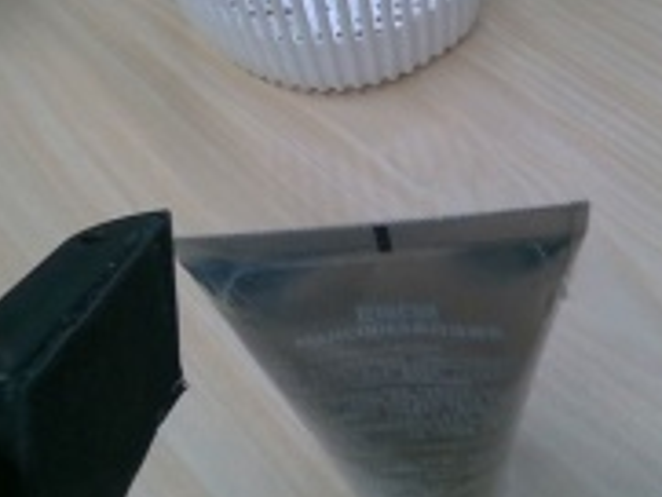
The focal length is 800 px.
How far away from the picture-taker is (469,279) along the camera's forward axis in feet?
0.394

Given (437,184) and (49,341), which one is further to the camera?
(437,184)

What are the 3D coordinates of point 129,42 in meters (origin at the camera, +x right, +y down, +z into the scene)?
(-0.090, -0.094, 0.362)

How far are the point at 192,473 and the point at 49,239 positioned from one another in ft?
0.368

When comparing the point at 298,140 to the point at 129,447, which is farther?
the point at 298,140

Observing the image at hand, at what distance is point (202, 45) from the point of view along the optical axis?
35.4 cm

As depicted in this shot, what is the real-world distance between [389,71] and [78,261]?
0.245 m

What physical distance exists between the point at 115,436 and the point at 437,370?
6.7cm

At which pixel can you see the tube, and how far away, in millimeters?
(396, 345), 131 millimeters

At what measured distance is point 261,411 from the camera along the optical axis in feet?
0.844

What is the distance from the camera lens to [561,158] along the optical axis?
0.952 feet

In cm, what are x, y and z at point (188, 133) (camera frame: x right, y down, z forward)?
(-5.7, -4.7, 32.6)

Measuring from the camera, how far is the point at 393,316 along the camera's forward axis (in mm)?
126

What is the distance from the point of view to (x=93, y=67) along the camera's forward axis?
0.357m

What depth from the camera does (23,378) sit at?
66mm

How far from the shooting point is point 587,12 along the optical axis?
12.93 inches

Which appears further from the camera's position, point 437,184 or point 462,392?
point 437,184
